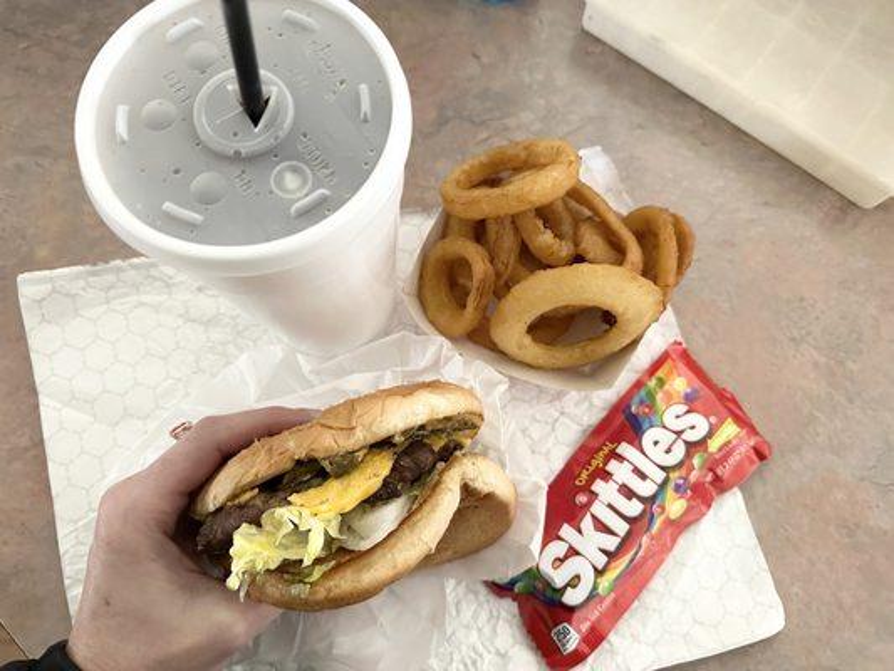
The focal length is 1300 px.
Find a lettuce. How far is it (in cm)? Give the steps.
Position in the image: (280, 542)
Endpoints: (232, 559), (341, 519)
Apparent size = sqrt((341 - 232)^2 + (559 - 519)^2) = 116 px
Physical size: about 4.0 cm
Depth = focal length * physical size / apparent size = 1300 * 4.0 / 116 = 44.8 cm
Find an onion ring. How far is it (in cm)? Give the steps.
Position in the image: (576, 292)
Endpoints: (490, 331), (661, 294)
Apparent size = sqrt((661 - 490)^2 + (331 - 294)^2) = 175 px
Physical size: about 7.6 cm
Depth = focal length * physical size / apparent size = 1300 * 7.6 / 175 = 56.5 cm
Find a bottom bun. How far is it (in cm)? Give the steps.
Position in the image: (413, 542)
Endpoints: (255, 599), (514, 485)
Apparent size = sqrt((514 - 255)^2 + (599 - 485)^2) = 283 px
Physical size: about 10.0 cm
Depth = focal length * physical size / apparent size = 1300 * 10.0 / 283 = 45.9 cm
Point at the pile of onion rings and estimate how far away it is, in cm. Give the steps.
Position in the image: (547, 257)
Endpoints: (440, 240), (678, 280)
Apparent size = sqrt((678 - 440)^2 + (280 - 240)^2) = 241 px
Physical size: about 11.0 cm
Depth = focal length * physical size / apparent size = 1300 * 11.0 / 241 = 59.3 cm
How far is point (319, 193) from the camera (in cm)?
45.4
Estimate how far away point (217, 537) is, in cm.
46.5
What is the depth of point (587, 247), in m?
0.595
